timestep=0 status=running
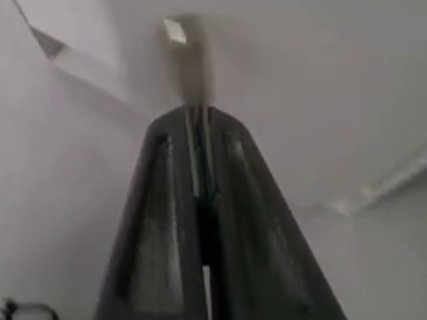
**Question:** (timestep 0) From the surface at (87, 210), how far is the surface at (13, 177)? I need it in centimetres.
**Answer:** around 15.0 cm

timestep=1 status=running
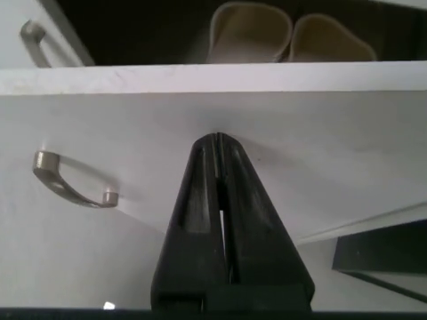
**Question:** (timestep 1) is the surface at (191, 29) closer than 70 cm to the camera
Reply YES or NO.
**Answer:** YES

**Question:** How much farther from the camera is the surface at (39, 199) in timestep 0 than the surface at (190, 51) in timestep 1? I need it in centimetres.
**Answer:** 66.4 cm

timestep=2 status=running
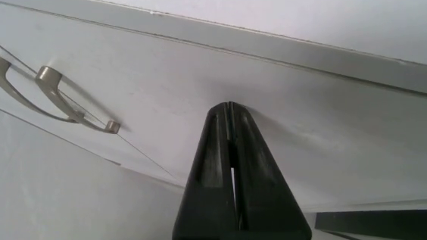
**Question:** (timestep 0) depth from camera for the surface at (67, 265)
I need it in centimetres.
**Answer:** around 103.1 cm

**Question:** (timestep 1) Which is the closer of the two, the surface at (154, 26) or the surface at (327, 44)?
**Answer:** the surface at (327, 44)

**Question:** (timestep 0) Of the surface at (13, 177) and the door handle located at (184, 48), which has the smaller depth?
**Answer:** the door handle located at (184, 48)

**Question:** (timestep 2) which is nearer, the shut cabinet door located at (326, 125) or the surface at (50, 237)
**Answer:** the shut cabinet door located at (326, 125)

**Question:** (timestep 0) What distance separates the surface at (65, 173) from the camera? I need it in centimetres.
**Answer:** around 106.1 cm

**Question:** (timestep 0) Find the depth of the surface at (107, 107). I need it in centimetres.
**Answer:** around 108.3 cm

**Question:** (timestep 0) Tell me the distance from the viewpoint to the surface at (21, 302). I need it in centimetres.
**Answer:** around 101.4 cm

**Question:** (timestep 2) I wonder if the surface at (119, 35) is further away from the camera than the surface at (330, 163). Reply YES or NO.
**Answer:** NO

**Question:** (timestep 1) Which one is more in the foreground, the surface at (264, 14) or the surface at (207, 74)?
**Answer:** the surface at (207, 74)

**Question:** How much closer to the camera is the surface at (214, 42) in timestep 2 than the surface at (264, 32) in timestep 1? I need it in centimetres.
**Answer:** 25.8 cm

